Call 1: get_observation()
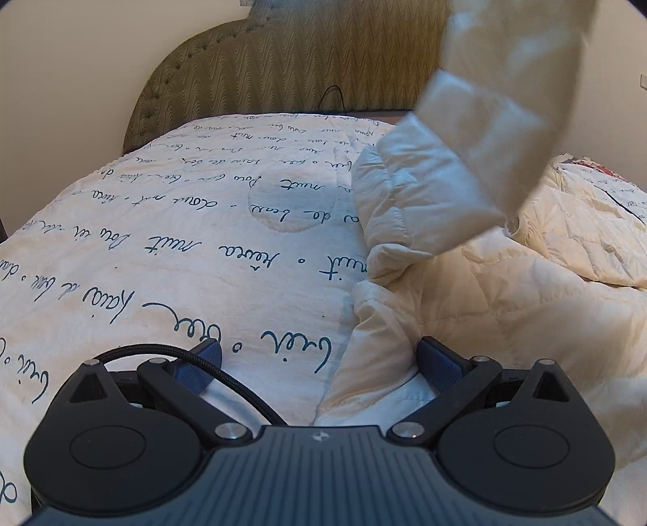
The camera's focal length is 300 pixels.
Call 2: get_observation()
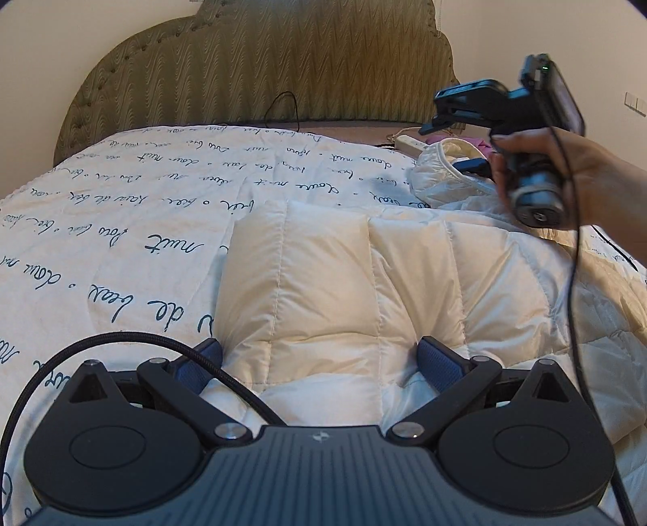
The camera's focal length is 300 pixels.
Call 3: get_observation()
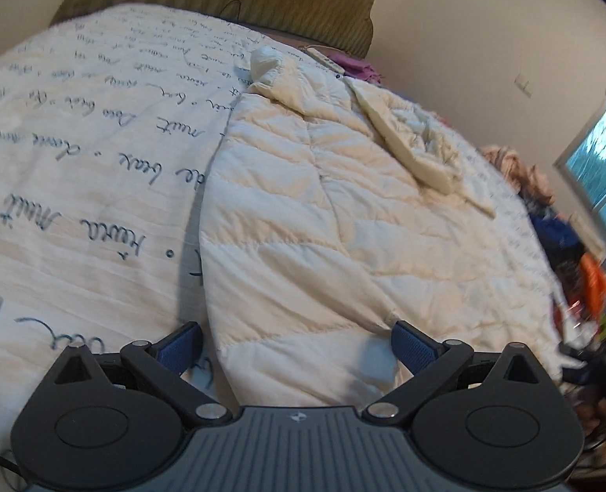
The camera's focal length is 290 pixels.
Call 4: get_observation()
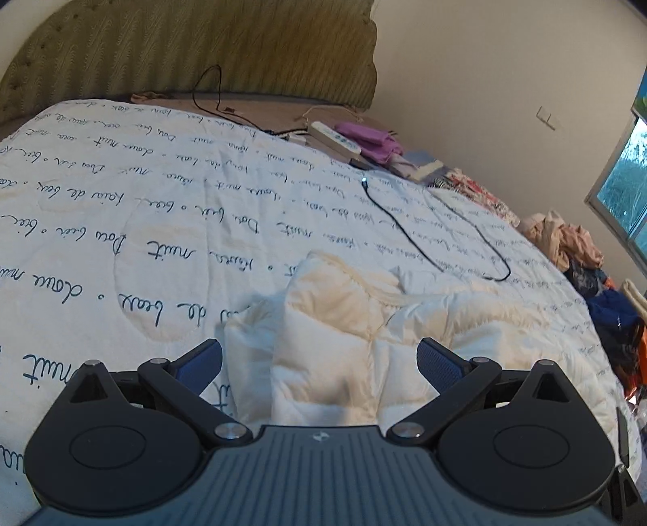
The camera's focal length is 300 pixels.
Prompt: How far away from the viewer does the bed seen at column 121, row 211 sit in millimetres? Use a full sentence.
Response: The camera sees the bed seen at column 121, row 211 at a depth of 255 millimetres.

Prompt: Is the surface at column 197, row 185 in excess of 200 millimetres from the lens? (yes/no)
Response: yes

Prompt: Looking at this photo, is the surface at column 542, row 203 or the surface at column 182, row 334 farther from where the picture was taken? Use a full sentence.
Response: When the surface at column 542, row 203 and the surface at column 182, row 334 are compared by camera distance, the farther is the surface at column 542, row 203.

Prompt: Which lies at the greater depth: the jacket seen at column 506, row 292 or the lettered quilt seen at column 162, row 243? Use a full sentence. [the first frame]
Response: Of the jacket seen at column 506, row 292 and the lettered quilt seen at column 162, row 243, the camera is farther from the lettered quilt.

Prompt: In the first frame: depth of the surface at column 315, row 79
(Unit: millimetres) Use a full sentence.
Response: By my estimate, the surface at column 315, row 79 is 848 millimetres from the camera.

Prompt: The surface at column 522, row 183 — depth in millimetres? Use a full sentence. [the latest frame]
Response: The surface at column 522, row 183 has a depth from the camera of 1645 millimetres.

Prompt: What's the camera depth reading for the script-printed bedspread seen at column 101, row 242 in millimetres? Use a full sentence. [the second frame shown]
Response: The distance between the lens and the script-printed bedspread seen at column 101, row 242 is 193 millimetres.

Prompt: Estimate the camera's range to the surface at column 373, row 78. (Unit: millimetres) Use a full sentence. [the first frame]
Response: Along the camera's viewing axis, the surface at column 373, row 78 is 974 millimetres out.

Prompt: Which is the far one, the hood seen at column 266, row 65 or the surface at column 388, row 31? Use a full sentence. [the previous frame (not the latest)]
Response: Of the pair the hood seen at column 266, row 65 and the surface at column 388, row 31, the one farther out is the surface at column 388, row 31.

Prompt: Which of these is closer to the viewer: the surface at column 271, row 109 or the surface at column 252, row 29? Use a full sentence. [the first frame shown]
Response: Checking the surface at column 271, row 109 against the surface at column 252, row 29, the one with less depth is the surface at column 252, row 29.

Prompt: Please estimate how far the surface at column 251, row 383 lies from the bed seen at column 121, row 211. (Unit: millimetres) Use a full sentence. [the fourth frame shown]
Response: The estimated distance from the bed seen at column 121, row 211 to the surface at column 251, row 383 is 217 millimetres.

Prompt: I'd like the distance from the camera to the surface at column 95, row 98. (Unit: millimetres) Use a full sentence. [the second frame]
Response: The distance from the camera to the surface at column 95, row 98 is 476 millimetres.

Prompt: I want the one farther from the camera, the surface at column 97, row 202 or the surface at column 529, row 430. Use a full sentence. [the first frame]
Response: Between the surface at column 97, row 202 and the surface at column 529, row 430, the greater distance from the camera belongs to the surface at column 97, row 202.

